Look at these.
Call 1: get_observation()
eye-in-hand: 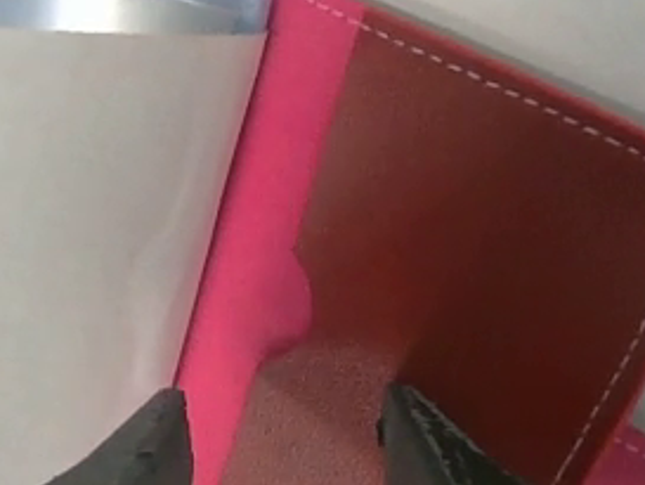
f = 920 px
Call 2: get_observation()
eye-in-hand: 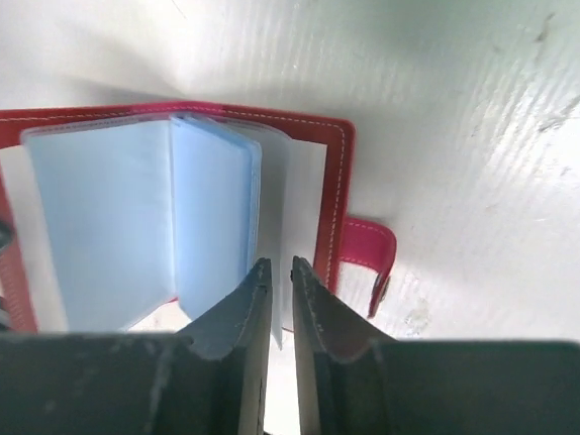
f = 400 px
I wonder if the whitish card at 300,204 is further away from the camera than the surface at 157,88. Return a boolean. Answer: False
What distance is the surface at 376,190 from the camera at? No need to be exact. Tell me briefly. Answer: The surface at 376,190 is at a depth of 16 centimeters.
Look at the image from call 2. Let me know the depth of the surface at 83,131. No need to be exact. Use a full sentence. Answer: In camera coordinates, the surface at 83,131 has a depth of 14 centimeters.
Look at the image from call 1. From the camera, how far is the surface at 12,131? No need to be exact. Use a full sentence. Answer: The camera is separated from the surface at 12,131 by 13 centimeters.
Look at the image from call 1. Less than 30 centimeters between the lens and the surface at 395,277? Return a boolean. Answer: True
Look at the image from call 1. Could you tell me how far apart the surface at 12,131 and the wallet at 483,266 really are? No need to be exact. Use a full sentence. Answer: In the real scene, the surface at 12,131 and the wallet at 483,266 are separated by 7 centimeters, point to point.
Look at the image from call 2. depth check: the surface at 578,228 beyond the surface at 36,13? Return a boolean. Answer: False
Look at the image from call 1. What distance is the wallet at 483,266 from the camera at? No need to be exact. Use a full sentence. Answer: In camera coordinates, the wallet at 483,266 has a depth of 14 centimeters.
